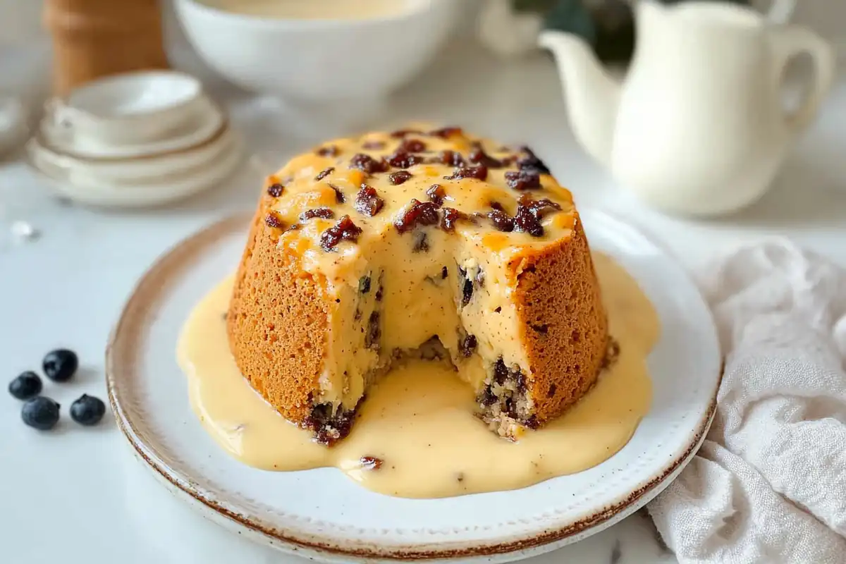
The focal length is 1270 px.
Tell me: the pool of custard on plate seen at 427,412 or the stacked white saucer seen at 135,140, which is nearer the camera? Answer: The pool of custard on plate
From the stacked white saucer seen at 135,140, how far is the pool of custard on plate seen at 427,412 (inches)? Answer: ~9.7in
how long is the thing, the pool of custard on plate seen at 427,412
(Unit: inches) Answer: ~7.1in
